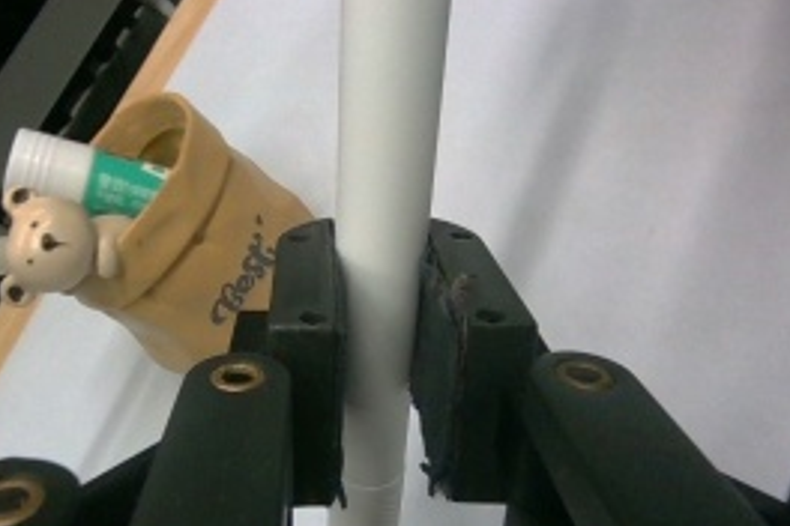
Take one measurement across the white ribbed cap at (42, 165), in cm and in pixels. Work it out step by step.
True size ~ 2.5 cm
Edge pixels: (9, 157), (87, 177)
Size in pixels = sqrt((87 - 9)**2 + (177 - 157)**2) = 81 px
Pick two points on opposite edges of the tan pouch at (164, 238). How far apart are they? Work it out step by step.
True size ~ 6.8 cm
Edge pixels: (103, 309), (239, 154)
Size in pixels = sqrt((239 - 103)**2 + (309 - 154)**2) = 206 px
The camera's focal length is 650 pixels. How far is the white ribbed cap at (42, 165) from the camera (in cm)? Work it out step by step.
Distance = focal length * true size / size in pixels = 650 * 2.5 / 81 = 20.1 cm
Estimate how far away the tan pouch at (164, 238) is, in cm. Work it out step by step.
Distance = focal length * true size / size in pixels = 650 * 6.8 / 206 = 21.5 cm
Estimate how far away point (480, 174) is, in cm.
22.6
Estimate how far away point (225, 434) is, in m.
0.062
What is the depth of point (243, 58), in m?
0.368
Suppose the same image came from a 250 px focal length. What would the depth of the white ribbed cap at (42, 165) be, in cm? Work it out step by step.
Distance = focal length * true size / size in pixels = 250 * 2.5 / 81 = 7.7 cm
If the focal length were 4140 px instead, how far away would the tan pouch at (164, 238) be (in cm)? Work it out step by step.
Distance = focal length * true size / size in pixels = 4140 * 6.8 / 206 = 136.7 cm
